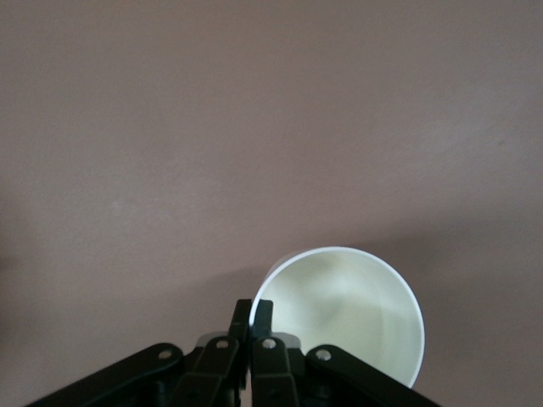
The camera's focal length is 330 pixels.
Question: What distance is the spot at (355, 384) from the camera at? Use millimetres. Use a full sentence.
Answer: Along the camera's viewing axis, the spot at (355, 384) is 96 millimetres out.

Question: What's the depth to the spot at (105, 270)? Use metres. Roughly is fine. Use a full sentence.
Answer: The camera sees the spot at (105, 270) at a depth of 0.29 metres.

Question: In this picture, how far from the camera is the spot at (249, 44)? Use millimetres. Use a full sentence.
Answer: In this image, the depth of the spot at (249, 44) is roughly 294 millimetres.

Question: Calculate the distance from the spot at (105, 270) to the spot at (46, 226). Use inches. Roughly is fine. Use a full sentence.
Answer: The distance of the spot at (105, 270) from the spot at (46, 226) is about 3 inches.

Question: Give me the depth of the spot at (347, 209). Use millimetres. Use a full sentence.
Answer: Along the camera's viewing axis, the spot at (347, 209) is 285 millimetres out.

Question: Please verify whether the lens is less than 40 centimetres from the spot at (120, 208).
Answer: Yep.

